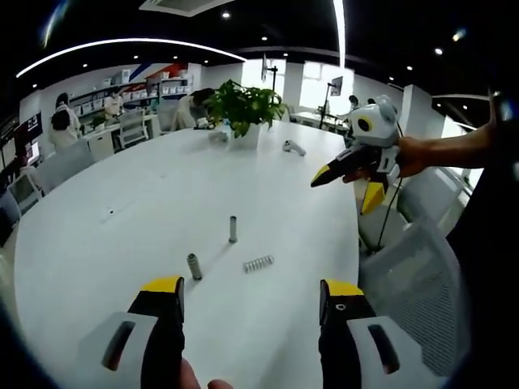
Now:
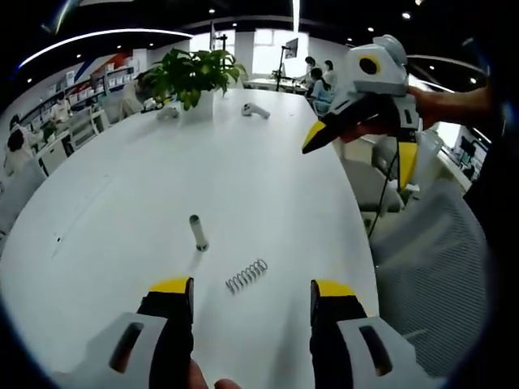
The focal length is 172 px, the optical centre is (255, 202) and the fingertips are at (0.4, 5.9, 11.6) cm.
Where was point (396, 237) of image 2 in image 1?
[379, 263]
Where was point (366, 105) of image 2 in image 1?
[364, 154]
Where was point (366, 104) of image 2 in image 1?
[363, 153]
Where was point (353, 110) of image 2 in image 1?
[352, 158]
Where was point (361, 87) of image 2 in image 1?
[360, 140]
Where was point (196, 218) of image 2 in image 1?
[235, 218]
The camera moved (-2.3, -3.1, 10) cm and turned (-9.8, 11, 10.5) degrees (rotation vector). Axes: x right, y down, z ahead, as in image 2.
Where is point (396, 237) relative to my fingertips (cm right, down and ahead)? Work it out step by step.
In image 1: (379, 263)
Lens distortion: too large to triangulate
Depth ~ 19.2 cm
Right of the camera ~ 21.8 cm
Down from the camera ~ 5.4 cm
From the fingertips = (right, down, depth) - fingertips = (21.8, 5.4, 19.2) - (0.4, 5.9, 11.6) = (21.4, -0.5, 7.6) cm
Between the fingers? no
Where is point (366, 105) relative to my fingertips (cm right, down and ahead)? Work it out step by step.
In image 1: (364, 154)
Lens distortion: too large to triangulate
Depth ~ 16.2 cm
Right of the camera ~ 14.6 cm
Down from the camera ~ -12.6 cm
From the fingertips = (right, down, depth) - fingertips = (14.6, -12.6, 16.2) - (0.4, 5.9, 11.6) = (14.2, -18.5, 4.6) cm
Between the fingers? no
